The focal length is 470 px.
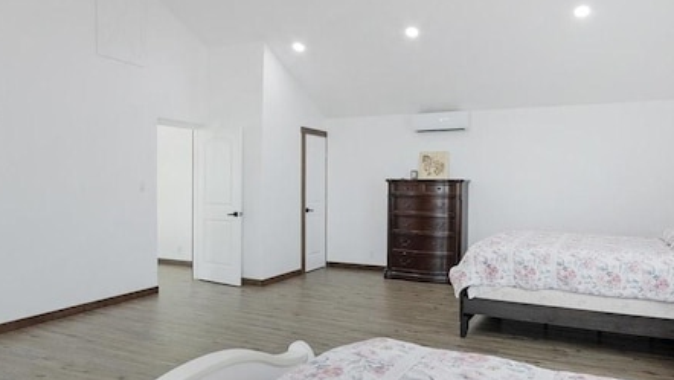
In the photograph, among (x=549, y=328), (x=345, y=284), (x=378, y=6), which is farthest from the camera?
(x=345, y=284)

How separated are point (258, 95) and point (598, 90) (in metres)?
4.07

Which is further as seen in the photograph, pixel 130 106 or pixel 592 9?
pixel 130 106

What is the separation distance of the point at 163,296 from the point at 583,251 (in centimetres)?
436

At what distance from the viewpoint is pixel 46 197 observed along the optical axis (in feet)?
15.0

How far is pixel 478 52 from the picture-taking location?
525cm

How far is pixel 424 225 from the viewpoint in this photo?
612 centimetres

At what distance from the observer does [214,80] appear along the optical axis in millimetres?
6223

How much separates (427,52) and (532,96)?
1.47 meters

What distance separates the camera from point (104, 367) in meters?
3.38

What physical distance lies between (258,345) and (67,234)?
2.35 metres

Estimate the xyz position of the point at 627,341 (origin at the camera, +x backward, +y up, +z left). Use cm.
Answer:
(-376, -126, -243)

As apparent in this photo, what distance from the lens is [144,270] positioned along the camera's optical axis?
18.0ft

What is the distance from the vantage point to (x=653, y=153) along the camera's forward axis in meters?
5.23

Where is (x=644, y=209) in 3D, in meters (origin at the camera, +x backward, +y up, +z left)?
(-5.27, -0.23, -3.60)

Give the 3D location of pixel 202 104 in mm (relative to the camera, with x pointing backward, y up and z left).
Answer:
(-6216, 1100, 1723)

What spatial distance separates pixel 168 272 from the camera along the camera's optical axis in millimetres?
6930

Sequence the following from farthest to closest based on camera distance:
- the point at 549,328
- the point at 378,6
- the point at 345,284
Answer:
1. the point at 345,284
2. the point at 378,6
3. the point at 549,328

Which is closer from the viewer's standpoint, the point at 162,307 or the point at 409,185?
the point at 162,307

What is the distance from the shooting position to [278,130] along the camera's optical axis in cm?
619

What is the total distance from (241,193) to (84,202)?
1.72m

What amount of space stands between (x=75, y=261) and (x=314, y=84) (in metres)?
3.57

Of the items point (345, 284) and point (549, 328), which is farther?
point (345, 284)
